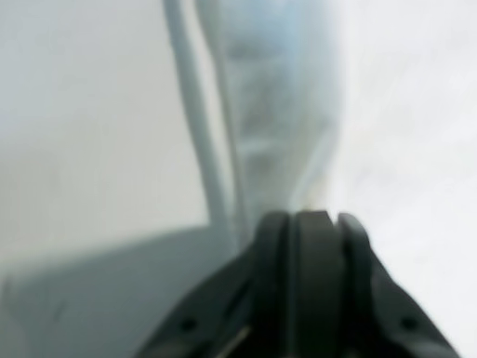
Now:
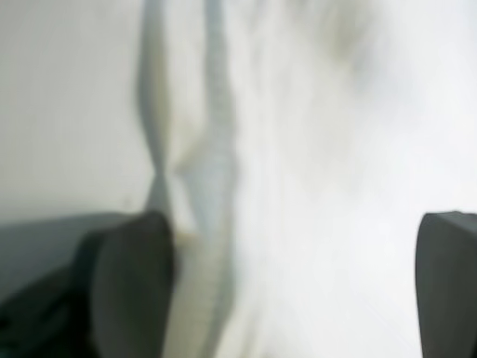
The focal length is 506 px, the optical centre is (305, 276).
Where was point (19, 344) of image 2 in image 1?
on the gripper
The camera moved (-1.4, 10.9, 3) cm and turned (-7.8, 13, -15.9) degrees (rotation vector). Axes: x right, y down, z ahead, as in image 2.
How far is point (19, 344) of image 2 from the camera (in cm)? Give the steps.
Same point in image 1: it moves with the camera, so can't triangulate
Estimated depth ~ 7.1 cm
